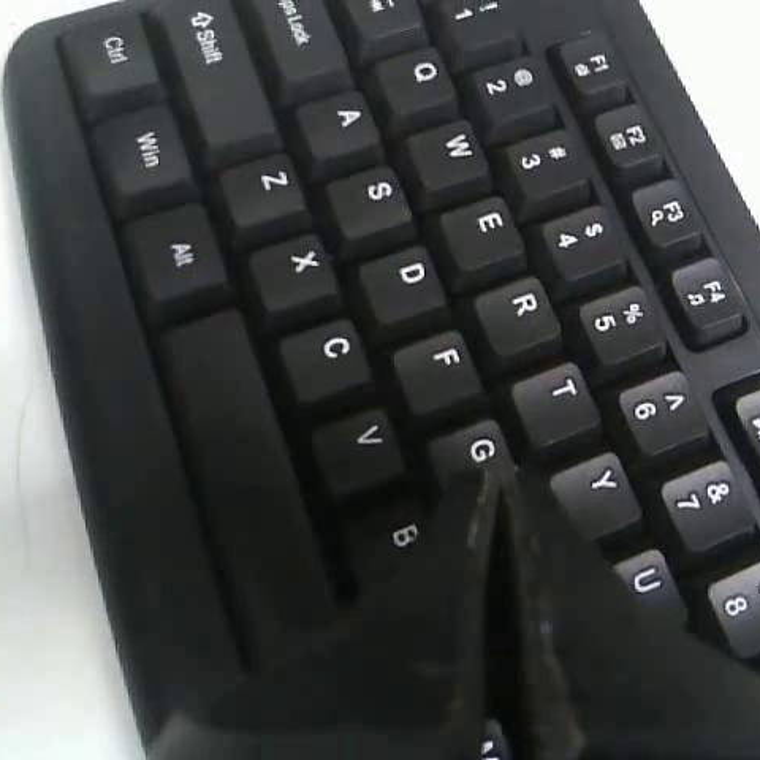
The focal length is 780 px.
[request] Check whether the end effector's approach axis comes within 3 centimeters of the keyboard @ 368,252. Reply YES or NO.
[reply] NO
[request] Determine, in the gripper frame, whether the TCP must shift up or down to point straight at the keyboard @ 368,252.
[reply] up
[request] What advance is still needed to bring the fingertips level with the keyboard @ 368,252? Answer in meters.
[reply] around 0.054 meters
